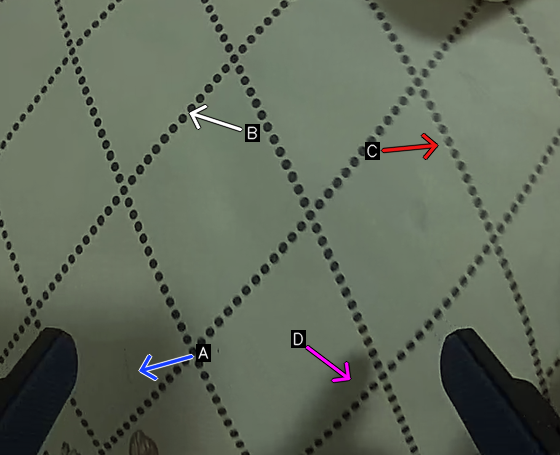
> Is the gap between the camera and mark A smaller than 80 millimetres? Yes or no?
no
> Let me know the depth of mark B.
about 153 millimetres
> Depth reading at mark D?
about 149 millimetres
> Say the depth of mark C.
about 150 millimetres
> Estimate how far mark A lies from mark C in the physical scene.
about 133 millimetres
